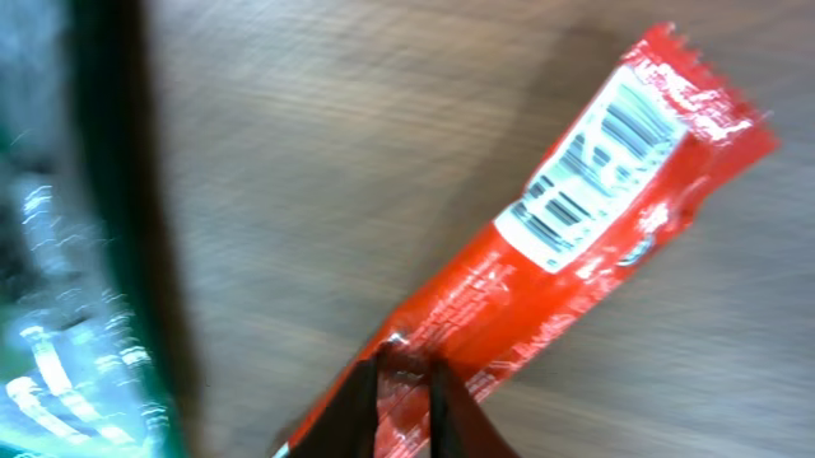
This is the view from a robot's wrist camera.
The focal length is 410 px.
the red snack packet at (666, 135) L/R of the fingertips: Right
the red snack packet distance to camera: 7 cm
